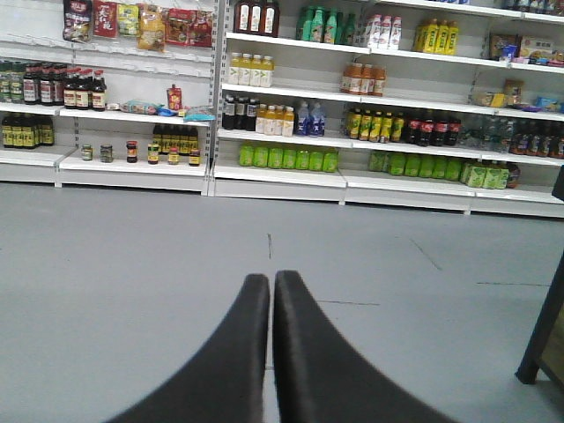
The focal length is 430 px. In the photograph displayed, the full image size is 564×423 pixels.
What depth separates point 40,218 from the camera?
2.222m

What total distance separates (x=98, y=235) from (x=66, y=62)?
1.336m

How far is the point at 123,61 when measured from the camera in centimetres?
282.6

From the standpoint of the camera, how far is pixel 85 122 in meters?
2.936

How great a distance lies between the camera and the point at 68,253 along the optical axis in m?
1.931

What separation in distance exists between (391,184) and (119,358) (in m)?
2.105

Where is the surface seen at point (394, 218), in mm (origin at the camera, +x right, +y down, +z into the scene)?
(769, 157, 2773)

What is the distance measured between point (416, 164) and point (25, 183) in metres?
2.540

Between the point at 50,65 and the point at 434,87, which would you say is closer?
the point at 50,65

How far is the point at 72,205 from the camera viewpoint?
7.940ft

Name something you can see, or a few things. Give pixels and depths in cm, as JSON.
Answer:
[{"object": "grey floor", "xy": [114, 263], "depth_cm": 189.1}]

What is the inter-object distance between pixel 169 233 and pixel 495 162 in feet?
7.369

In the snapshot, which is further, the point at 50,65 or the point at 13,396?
the point at 50,65

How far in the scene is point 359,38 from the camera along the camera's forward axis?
287.0 centimetres

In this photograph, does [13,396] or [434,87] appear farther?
[434,87]

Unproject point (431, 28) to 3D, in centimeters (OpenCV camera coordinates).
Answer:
(96.7, -100.8, 268.8)

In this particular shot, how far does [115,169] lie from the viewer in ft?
8.702

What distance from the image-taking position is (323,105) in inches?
120.23
